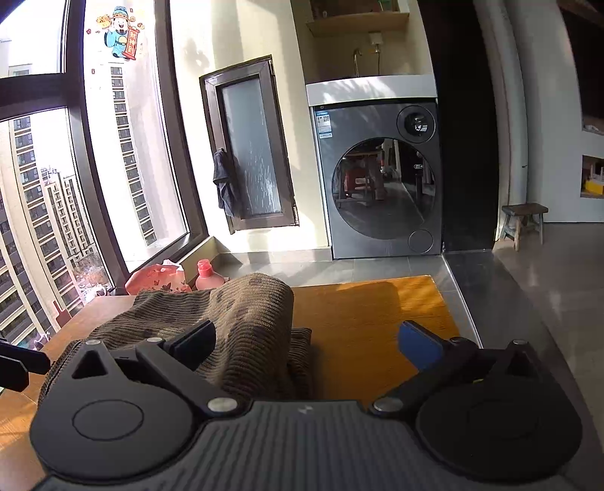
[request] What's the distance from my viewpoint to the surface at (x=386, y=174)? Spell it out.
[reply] one hundred thirty centimetres
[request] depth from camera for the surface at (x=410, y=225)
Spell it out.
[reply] one hundred thirty-nine centimetres
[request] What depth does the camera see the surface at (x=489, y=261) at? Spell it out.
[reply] one hundred twenty-seven centimetres
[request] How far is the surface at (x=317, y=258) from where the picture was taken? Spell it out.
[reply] one hundred sixty-three centimetres
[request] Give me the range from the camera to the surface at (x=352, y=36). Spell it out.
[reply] one hundred fifty-seven centimetres
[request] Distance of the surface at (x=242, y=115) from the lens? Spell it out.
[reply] one hundred forty-one centimetres
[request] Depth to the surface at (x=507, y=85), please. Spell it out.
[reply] one hundred eleven centimetres
